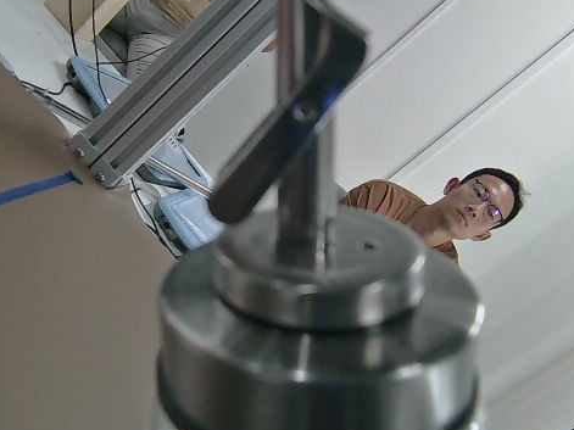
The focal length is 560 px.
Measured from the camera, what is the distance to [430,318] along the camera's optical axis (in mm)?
173

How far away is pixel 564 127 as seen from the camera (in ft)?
7.845

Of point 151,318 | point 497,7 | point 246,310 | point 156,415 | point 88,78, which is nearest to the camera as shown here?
point 246,310

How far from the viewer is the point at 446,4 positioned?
2328 millimetres

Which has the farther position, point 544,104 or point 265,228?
point 544,104

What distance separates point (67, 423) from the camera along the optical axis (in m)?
0.341

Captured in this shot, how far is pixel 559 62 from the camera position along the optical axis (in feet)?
7.674

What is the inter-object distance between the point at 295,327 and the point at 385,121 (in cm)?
237.2

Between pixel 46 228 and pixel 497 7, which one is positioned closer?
pixel 46 228

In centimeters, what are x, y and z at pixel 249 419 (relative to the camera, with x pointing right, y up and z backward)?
(-1.0, -5.6, -15.3)

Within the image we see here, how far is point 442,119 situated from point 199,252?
93.28 inches

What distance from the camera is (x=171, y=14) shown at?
1540 millimetres

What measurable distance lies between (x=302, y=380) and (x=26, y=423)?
0.241 m

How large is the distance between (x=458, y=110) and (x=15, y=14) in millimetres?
1867

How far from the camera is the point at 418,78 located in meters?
2.401

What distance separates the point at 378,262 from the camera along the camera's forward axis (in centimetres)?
17.2

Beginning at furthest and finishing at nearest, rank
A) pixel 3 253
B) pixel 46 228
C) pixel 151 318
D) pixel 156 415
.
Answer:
pixel 151 318 → pixel 46 228 → pixel 3 253 → pixel 156 415

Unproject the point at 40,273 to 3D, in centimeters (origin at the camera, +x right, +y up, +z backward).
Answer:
(-18.5, -4.4, -41.3)

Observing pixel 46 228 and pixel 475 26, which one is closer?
pixel 46 228

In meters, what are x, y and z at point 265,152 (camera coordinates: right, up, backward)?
(-0.006, 0.018, -0.163)

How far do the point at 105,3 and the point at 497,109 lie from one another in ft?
5.765

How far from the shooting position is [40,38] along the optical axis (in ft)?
3.356

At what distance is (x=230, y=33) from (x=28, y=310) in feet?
1.013
